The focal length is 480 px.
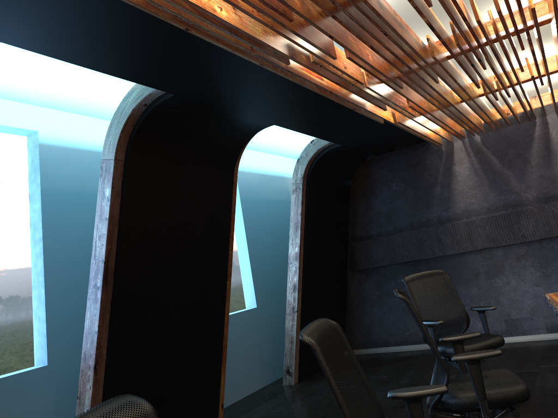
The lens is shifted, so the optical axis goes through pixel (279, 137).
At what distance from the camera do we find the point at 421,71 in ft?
14.3

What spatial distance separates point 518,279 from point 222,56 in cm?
561

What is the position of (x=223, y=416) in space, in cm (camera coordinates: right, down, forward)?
(-65, 327, 560)

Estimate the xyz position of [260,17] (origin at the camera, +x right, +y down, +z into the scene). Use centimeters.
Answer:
(-11, -71, 282)

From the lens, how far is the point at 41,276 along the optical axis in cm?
452

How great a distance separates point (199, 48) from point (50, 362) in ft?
10.6

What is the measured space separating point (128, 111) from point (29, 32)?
55.4 inches

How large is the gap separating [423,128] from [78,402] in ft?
16.5

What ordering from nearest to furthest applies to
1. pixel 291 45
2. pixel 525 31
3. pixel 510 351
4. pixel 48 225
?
1. pixel 291 45
2. pixel 525 31
3. pixel 48 225
4. pixel 510 351

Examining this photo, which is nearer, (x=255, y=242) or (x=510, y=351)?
(x=510, y=351)

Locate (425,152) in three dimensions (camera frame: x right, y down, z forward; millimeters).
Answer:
(2345, 235, 7632)

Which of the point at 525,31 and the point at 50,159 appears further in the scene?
the point at 50,159

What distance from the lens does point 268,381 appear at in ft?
22.3

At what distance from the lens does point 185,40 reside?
314 centimetres

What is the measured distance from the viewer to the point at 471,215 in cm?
714

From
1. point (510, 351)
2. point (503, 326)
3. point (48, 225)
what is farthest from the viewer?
point (503, 326)

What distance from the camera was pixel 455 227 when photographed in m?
7.22

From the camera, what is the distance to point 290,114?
16.4 ft

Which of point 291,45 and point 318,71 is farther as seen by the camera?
point 318,71

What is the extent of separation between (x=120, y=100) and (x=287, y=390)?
4.26 meters

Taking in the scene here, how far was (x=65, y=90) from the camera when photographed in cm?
473

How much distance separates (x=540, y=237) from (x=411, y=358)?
249 cm

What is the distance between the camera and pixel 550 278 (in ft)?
21.3
